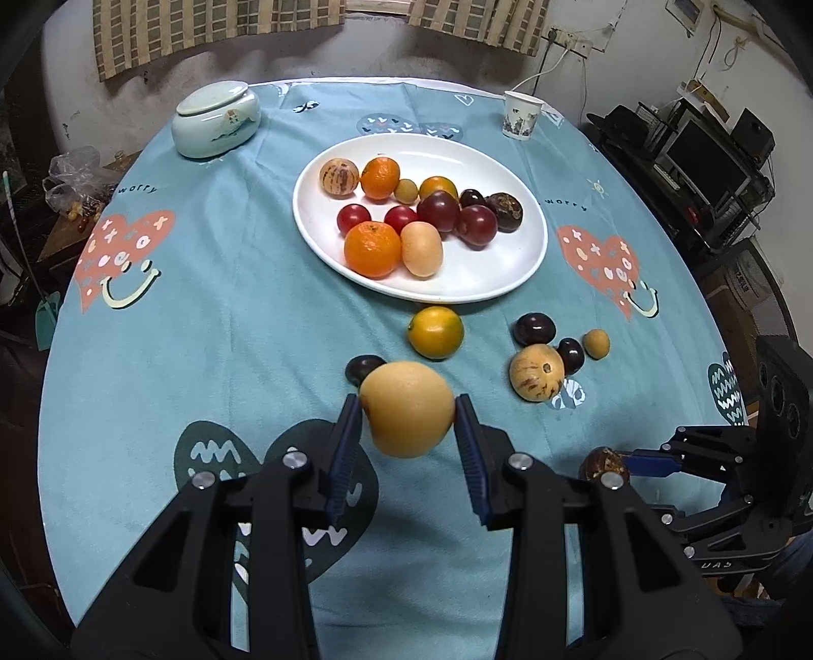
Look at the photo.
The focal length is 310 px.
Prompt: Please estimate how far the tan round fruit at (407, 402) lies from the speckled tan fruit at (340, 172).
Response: As the crow flies, the tan round fruit at (407, 402) to the speckled tan fruit at (340, 172) is 24.9 centimeters.

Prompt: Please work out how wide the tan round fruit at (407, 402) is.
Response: Measured across, the tan round fruit at (407, 402) comes to 3.3 centimeters.

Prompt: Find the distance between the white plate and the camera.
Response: From the viewpoint of this photo, the white plate is 27.5 centimeters away.

